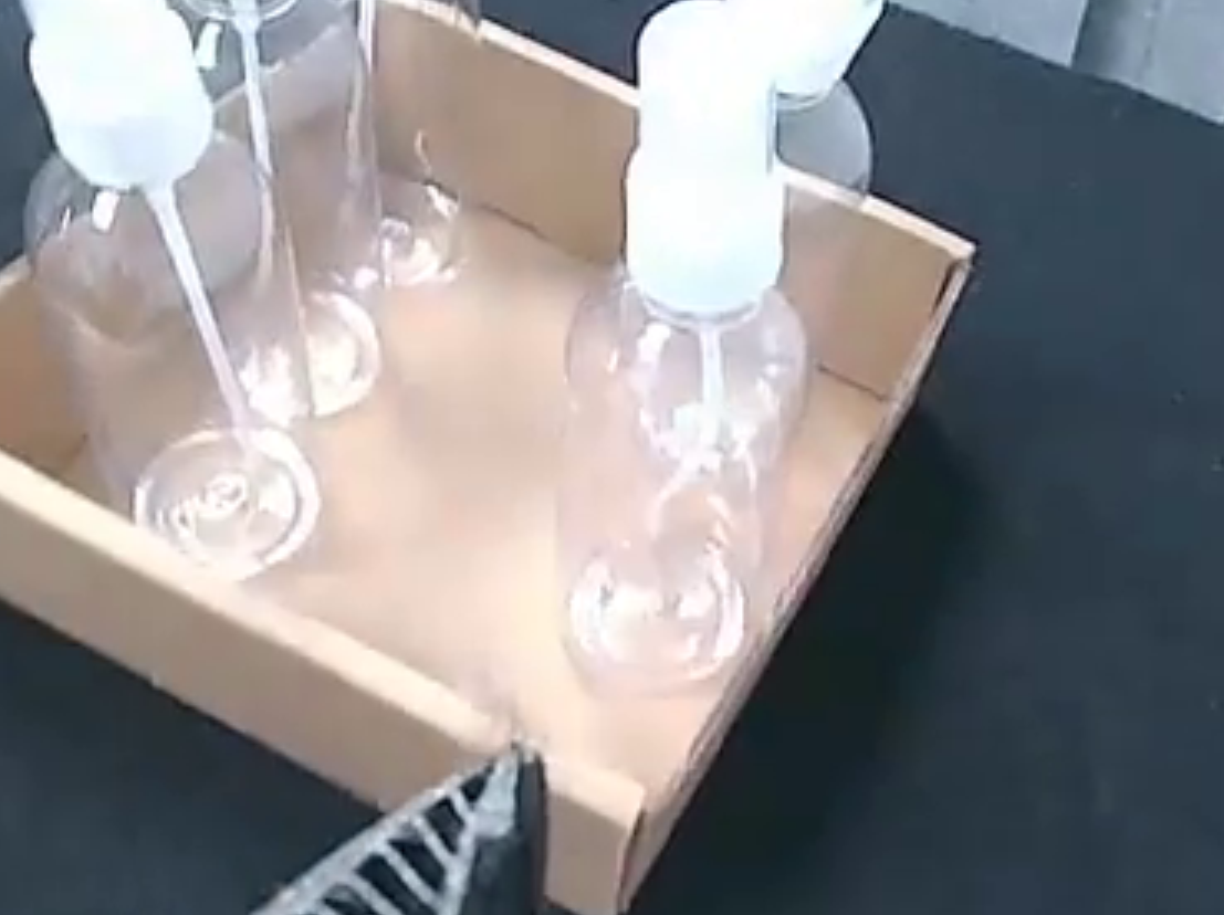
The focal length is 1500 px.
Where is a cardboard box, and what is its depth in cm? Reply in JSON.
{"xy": [379, 658], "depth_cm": 23.6}
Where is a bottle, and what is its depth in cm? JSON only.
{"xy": [691, 366], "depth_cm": 23.6}
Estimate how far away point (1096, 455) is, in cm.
32.5
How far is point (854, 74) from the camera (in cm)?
38.0
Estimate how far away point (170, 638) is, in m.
0.257
